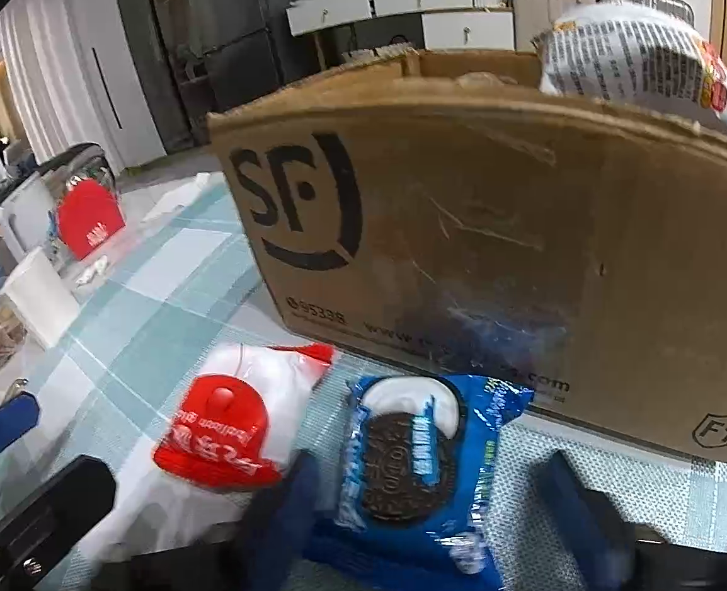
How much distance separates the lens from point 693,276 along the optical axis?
5.7 centimetres

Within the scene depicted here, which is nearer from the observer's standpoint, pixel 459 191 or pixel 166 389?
pixel 459 191

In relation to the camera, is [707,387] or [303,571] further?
[303,571]

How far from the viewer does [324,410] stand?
142 mm

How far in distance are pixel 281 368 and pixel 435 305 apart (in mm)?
58

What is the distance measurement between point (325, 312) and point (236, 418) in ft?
0.167

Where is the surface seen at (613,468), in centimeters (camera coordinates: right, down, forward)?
(7.9, 5.4, 9.5)

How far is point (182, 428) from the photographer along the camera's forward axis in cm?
12.1

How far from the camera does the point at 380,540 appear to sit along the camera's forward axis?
0.079m

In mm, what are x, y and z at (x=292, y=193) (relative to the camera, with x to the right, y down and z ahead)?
(-21, -30, 110)

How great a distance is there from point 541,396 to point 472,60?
185 mm

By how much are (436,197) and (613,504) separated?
8.3 cm

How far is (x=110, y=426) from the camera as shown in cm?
16.3

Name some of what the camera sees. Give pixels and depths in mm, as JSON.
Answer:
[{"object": "red-and-white snack packet", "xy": [237, 428], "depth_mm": 115}, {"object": "SF cardboard box", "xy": [539, 251], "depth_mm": 78}, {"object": "snack bag", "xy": [640, 62], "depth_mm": 76}, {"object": "blue Oreo packet", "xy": [423, 484], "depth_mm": 84}]

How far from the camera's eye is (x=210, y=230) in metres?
0.291

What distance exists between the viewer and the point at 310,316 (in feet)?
0.508

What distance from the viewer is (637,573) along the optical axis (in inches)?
1.81
